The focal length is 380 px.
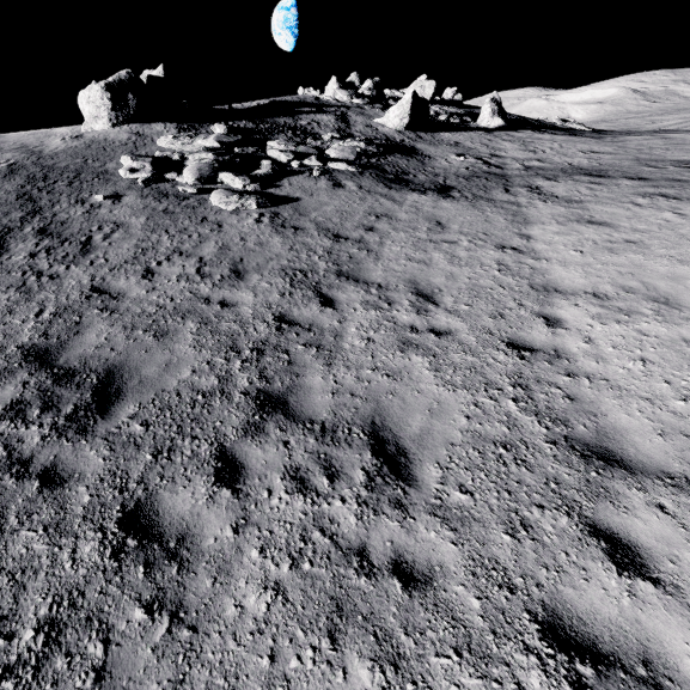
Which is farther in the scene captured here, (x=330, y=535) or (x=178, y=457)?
(x=178, y=457)

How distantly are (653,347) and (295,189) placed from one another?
11.6m

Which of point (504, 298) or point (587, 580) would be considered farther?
point (504, 298)

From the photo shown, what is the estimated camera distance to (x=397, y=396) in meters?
5.46

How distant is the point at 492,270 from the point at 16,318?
9.55 m

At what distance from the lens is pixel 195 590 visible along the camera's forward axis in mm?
3468

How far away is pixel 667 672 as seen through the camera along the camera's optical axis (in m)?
2.77

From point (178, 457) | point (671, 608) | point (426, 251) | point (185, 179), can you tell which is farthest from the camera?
point (185, 179)

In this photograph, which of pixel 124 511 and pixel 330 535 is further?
pixel 124 511

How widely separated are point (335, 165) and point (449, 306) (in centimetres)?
1088

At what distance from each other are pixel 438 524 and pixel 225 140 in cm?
1798

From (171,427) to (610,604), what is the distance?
16.7 ft

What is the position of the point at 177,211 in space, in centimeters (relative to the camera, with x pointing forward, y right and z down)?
(1187, -509, -406)

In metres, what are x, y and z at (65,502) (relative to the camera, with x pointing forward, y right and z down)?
(4.18, -3.08, 1.74)

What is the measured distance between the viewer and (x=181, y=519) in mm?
4027

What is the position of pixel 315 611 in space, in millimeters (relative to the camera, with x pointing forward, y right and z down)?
(3275, -262, 2343)

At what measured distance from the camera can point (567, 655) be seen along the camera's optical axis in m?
2.90

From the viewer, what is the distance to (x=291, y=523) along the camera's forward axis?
3970 millimetres

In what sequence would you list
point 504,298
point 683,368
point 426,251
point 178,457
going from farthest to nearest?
point 426,251
point 504,298
point 683,368
point 178,457

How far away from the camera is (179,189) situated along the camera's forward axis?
12.9 meters

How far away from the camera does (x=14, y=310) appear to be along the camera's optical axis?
7.50m

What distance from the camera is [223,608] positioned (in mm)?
3347

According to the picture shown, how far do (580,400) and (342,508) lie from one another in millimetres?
3565
